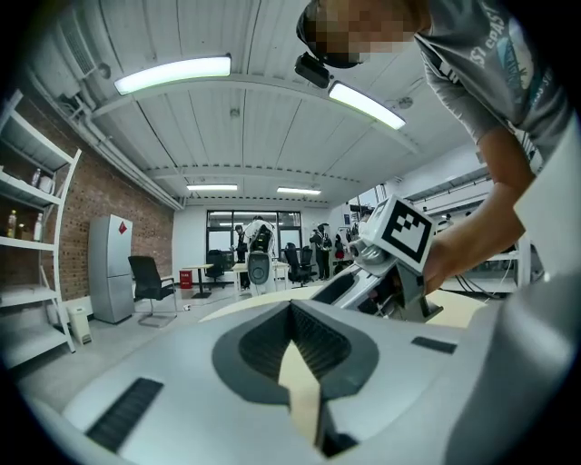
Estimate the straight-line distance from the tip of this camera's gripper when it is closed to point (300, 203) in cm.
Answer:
563.8

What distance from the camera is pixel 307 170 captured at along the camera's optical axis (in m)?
3.362

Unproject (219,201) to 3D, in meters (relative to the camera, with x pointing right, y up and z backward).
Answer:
(-2.575, 1.151, -4.572)

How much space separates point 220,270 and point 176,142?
3652mm

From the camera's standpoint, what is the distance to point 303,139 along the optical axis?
2.293 meters

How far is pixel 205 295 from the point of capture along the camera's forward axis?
2958 mm

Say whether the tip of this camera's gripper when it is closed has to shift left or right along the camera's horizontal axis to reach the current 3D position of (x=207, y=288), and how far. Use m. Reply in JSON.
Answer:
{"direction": "left", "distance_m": 2.505}

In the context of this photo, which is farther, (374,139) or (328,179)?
(328,179)

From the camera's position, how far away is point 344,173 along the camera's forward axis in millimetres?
3516

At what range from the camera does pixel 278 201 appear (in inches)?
210.01

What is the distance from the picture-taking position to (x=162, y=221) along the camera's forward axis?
3.276m

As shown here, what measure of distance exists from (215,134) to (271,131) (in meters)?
0.997

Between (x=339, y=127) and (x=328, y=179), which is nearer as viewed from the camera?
(x=339, y=127)

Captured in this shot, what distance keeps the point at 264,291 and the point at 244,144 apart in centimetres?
266.5

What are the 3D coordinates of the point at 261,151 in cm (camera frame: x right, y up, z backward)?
(-58.4, 168.5, -254.4)

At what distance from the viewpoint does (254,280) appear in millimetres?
1879

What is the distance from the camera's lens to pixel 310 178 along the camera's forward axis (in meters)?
3.652

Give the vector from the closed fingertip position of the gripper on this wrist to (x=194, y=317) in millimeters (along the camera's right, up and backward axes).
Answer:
(-1611, -1369, -1693)

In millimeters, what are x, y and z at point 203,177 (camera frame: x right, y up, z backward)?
(-2308, 1480, -3155)

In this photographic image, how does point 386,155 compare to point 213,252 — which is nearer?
point 386,155

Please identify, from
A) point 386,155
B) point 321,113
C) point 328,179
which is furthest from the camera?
point 328,179

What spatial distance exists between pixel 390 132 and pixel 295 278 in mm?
3517

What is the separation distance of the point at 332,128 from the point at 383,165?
6.714 feet

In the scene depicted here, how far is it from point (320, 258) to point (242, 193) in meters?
3.437

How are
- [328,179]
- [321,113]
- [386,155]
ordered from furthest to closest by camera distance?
[328,179] → [386,155] → [321,113]

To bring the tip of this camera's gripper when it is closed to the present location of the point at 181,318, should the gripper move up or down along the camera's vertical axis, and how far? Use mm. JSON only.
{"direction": "down", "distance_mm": 1366}

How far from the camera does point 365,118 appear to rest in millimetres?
1638
